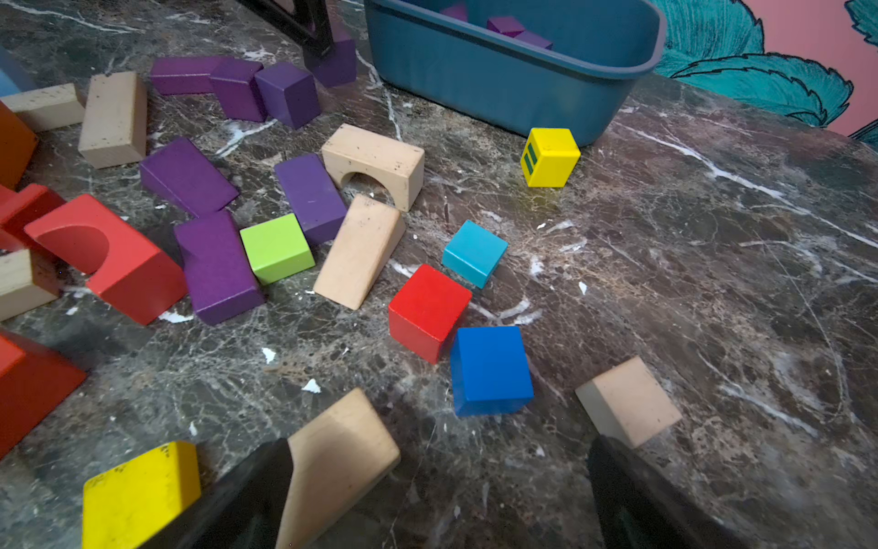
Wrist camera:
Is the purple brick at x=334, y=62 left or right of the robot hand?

Hmm, left.

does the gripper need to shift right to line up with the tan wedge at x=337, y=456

no

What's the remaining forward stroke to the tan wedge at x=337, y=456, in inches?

Still 0.4 inches.

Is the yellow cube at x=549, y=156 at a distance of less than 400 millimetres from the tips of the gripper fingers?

yes

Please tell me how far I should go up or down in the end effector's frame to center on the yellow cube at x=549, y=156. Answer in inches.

For the arm to point straight at the yellow cube at x=549, y=156, its up/down shift in the gripper frame is 2.6 inches up.

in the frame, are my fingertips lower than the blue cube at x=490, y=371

Yes.

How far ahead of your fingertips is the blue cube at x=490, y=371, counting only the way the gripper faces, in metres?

0.038 metres more.

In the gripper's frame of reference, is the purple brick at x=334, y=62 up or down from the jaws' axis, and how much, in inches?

In the gripper frame, the vertical correction needed to align with the purple brick at x=334, y=62 is 4.9 inches up.

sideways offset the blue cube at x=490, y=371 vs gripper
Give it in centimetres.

2.2 centimetres to the right to line up with the blue cube at x=490, y=371.

